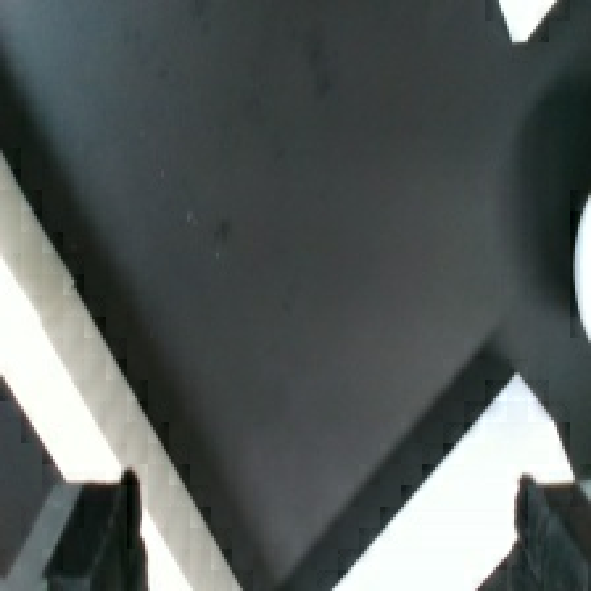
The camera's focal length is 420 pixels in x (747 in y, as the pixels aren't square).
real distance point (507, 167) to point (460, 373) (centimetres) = 5.9
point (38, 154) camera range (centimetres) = 18.2
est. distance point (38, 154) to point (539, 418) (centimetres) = 22.9
